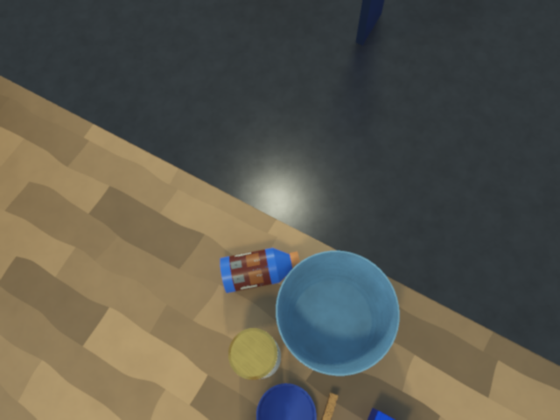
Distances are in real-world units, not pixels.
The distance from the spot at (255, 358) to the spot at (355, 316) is 8.0 inches.
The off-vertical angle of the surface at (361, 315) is 90 deg.
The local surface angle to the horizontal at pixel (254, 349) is 0 deg.
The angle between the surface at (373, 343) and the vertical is 18 deg.
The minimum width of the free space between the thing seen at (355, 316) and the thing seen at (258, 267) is 0.5 inches.
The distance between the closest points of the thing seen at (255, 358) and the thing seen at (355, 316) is 0.4 inches.
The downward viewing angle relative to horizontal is 70 deg.
